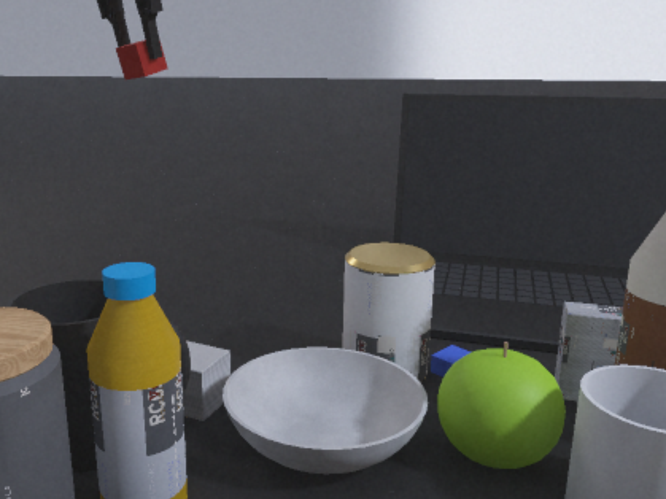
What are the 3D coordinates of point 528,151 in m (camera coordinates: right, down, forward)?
(0.231, -0.117, 0.849)

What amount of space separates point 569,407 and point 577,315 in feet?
0.248

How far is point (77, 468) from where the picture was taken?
0.457m

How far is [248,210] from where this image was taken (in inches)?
45.91

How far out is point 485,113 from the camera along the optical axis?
2.796 feet

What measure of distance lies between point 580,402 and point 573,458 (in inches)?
1.53

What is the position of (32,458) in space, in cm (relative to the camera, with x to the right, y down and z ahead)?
(-16.0, 11.1, 35.4)

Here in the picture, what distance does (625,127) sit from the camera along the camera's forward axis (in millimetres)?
823

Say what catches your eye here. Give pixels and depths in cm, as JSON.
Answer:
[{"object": "cube", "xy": [139, 61], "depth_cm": 77.5}, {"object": "can", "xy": [390, 304], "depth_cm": 55.8}, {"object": "mug", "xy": [652, 468], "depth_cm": 39.7}]

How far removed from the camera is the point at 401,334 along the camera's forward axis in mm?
567

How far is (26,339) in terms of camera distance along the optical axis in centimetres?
35.1

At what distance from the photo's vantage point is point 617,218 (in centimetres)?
84.1

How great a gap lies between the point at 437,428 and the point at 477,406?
0.278 ft

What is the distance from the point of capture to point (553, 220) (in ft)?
2.809
